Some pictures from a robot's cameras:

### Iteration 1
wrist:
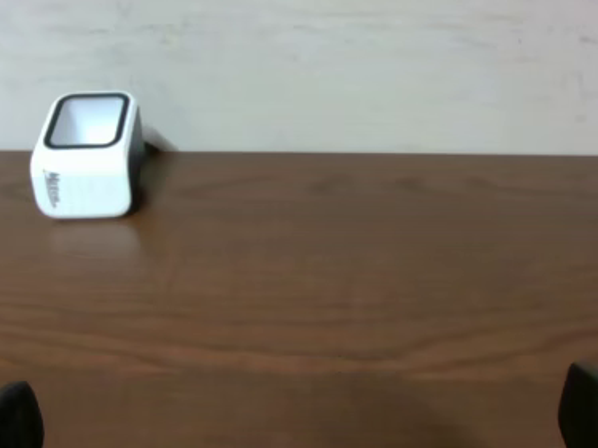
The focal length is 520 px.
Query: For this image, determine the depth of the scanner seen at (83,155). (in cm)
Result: 45.0
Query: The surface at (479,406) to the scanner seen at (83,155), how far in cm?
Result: 36.9
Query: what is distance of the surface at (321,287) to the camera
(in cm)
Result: 39.1

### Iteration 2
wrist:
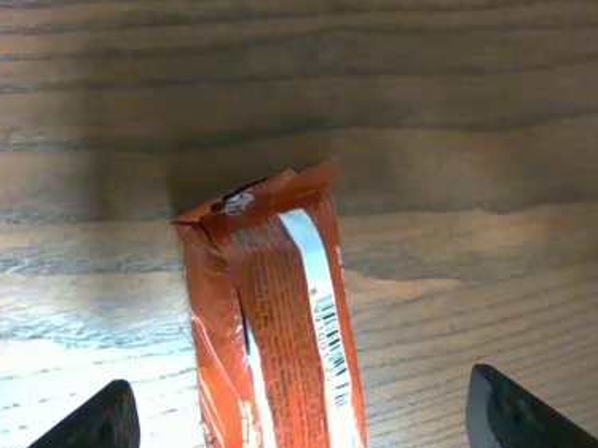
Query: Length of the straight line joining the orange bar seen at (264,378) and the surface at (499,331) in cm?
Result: 8.6
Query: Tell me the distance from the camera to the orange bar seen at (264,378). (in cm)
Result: 12.2
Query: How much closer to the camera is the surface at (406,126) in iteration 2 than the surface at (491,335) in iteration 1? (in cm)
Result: 19.1
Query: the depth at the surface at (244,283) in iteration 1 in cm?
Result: 39.5
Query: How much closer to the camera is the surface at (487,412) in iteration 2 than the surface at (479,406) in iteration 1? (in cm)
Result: 20.8
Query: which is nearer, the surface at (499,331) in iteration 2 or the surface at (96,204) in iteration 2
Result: surface at (96,204) in iteration 2
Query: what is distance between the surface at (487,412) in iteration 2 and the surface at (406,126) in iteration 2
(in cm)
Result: 8.9
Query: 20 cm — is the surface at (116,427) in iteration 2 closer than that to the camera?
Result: yes
